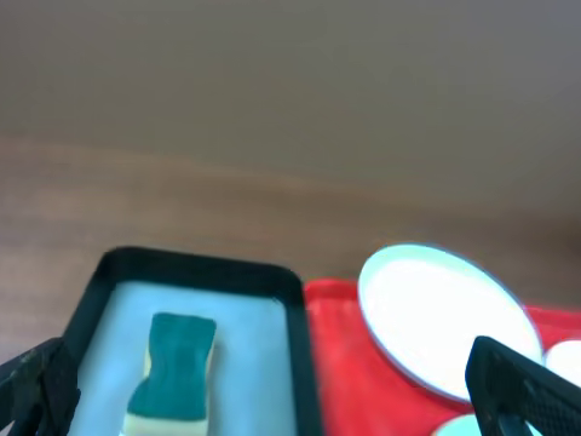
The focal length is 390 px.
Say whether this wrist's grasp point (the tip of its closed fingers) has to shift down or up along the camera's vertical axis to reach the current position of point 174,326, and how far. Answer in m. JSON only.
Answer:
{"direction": "down", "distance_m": 0.053}

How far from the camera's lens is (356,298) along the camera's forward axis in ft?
1.407

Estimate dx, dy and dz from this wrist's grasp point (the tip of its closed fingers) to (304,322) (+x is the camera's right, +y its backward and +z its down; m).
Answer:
(0.017, -0.249, 0.057)

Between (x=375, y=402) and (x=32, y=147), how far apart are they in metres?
0.573

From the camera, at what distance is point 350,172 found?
25.95 inches

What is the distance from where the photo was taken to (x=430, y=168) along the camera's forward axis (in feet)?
2.182

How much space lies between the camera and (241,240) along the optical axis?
0.483 m

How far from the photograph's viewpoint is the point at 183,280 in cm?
38.3

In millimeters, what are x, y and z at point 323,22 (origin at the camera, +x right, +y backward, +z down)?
(44, -528, -262)

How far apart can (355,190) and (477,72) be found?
248 millimetres

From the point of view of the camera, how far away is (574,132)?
64.3 centimetres

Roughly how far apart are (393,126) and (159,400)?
1.679 ft

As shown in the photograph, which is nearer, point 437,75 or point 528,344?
point 528,344

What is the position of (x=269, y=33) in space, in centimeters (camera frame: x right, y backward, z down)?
(-2.9, -53.1, -25.0)

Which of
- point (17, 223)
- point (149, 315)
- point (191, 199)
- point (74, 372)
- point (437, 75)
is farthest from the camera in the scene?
point (437, 75)

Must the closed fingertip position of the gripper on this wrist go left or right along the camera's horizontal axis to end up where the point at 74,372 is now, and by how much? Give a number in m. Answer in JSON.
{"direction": "left", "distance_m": 0.048}

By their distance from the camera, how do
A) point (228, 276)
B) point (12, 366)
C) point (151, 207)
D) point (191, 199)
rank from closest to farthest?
point (12, 366) → point (228, 276) → point (151, 207) → point (191, 199)

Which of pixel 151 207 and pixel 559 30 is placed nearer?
pixel 151 207

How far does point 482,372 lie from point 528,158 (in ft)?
2.249

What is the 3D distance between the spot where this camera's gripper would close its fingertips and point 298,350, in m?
0.253

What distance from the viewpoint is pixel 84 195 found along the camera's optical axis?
48.8 cm

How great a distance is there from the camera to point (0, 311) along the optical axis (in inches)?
12.57

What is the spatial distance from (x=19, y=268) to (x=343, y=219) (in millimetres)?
402

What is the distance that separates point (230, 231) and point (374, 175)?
11.43 inches

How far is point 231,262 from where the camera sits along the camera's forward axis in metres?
0.379

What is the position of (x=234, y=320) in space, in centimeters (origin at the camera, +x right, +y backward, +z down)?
(-5.3, -36.8, 9.6)
